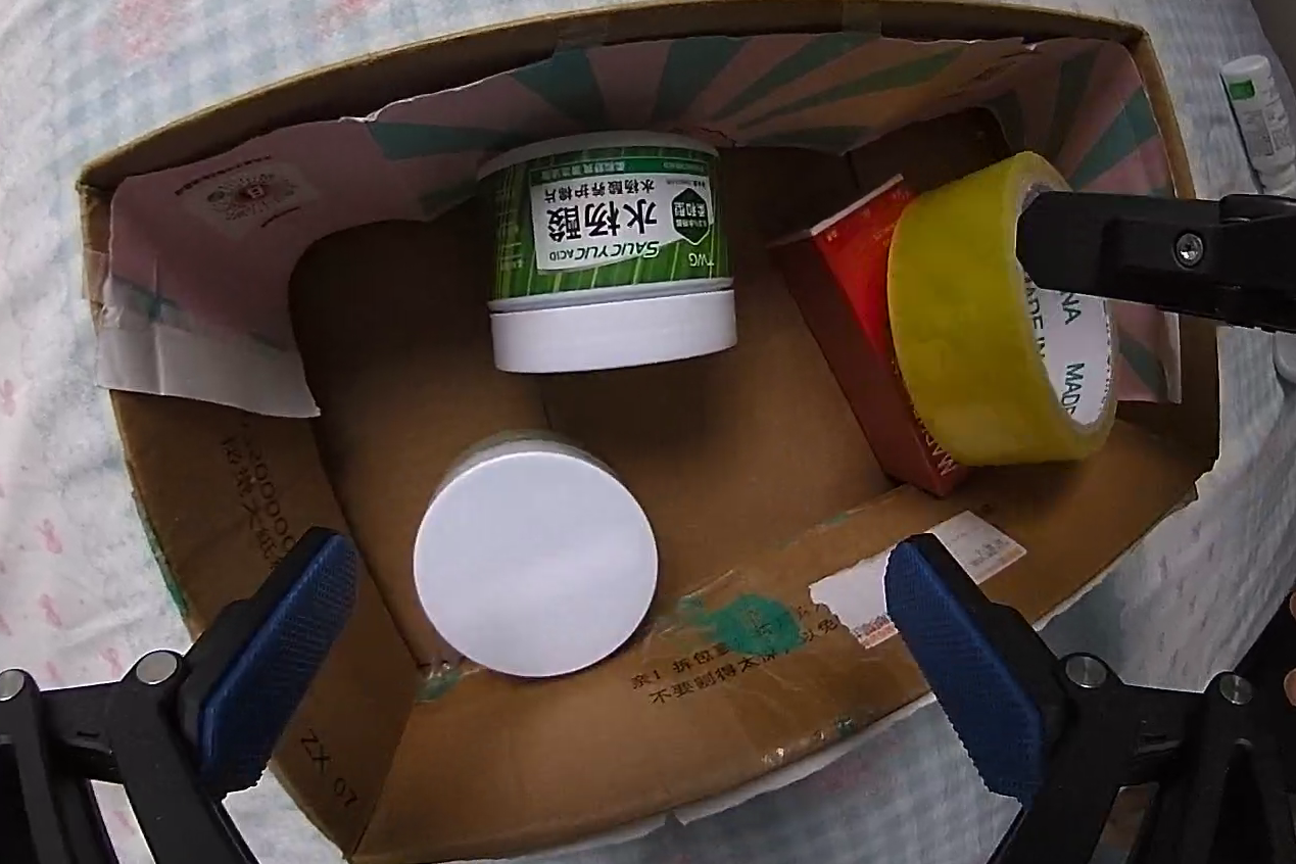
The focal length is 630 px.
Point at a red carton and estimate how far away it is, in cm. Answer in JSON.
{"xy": [836, 274], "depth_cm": 18.4}
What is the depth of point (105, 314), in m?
0.093
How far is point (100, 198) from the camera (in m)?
0.093
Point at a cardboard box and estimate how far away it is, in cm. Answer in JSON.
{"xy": [752, 467], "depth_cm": 21.9}
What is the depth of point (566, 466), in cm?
16.5
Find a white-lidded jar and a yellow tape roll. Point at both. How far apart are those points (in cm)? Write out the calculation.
White-lidded jar: pixel (610, 241), depth ≈ 14.3 cm
Yellow tape roll: pixel (1007, 366), depth ≈ 15.0 cm
Difference in the image plane ≈ 11.3 cm
Depth difference = 15.0 - 14.3 = 0.7 cm
Distance = sqrt(difference in the image plane^2 + depth difference^2) = sqrt(11.3^2 + 0.7^2) = 11.3 cm
